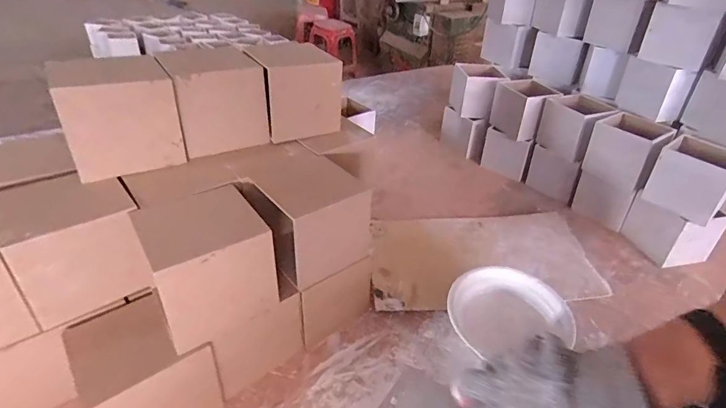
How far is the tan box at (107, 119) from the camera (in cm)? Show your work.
Endpoints: (92, 58), (117, 177)
Real size ≈ 14.8 cm
Size in the image = √((117 − 92)² + (177 − 58)²) = 122 px
Focal length ≈ 400 px
Distance from the camera = focal length × real size ÷ size in the image = 400 × 14.8 ÷ 122 = 48.5 cm
